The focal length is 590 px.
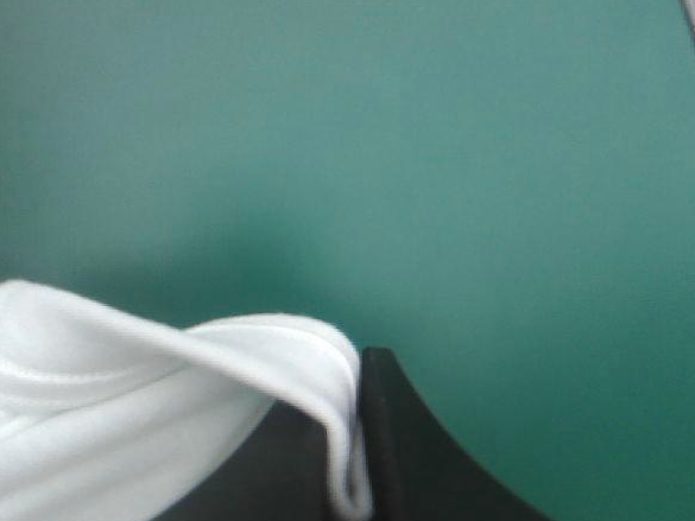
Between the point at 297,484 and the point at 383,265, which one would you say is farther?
the point at 383,265

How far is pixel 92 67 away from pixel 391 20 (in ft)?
0.329

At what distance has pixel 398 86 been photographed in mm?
200

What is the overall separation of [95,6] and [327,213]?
0.100m

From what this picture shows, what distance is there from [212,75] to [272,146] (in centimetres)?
3.1

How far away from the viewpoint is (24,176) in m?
0.188

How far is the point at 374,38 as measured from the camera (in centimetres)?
19.8

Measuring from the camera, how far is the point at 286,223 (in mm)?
195

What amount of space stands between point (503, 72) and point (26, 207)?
0.542ft

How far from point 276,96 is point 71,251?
0.082 m

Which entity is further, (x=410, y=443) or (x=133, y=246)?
(x=133, y=246)

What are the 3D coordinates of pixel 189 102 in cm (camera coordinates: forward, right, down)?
(19.3, -5.2, -5.2)

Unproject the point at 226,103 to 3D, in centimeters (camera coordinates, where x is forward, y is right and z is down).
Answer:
(19.2, -4.0, -5.2)

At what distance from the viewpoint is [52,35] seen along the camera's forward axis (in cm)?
18.6

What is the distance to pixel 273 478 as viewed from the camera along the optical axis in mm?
75

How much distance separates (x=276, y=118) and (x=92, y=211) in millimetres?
67

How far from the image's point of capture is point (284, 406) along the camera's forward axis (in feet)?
0.308

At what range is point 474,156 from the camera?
203 millimetres

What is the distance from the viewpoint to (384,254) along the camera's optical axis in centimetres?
20.0

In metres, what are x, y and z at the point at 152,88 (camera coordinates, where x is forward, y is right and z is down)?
(0.191, -0.064, -0.057)
